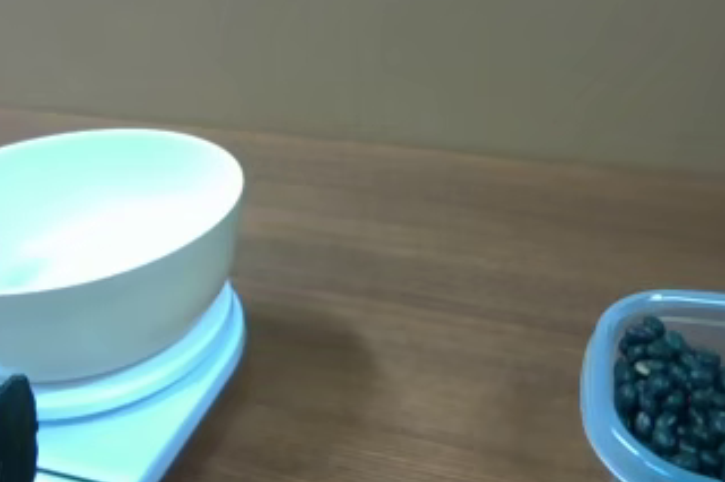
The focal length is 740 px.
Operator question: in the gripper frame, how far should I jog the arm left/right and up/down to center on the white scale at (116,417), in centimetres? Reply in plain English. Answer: To line the gripper up with the white scale at (116,417) in its own frame, it should move 12.4 cm to the left and 16.8 cm down.
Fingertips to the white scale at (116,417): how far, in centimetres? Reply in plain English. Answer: The white scale at (116,417) sits 27.1 cm from the gripper's fingertips.
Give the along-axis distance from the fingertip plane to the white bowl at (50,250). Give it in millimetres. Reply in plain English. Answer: The remaining forward travel before the fingers are even with the white bowl at (50,250) is 272 mm.
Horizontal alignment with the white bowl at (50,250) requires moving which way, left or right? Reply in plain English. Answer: To line up with the white bowl at (50,250), the gripper must shift left.
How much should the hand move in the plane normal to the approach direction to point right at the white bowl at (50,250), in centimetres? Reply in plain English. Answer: The in-plane displacement from the gripper axis to the white bowl at (50,250) amounts to 19.0 cm to the left and 14.3 cm down.
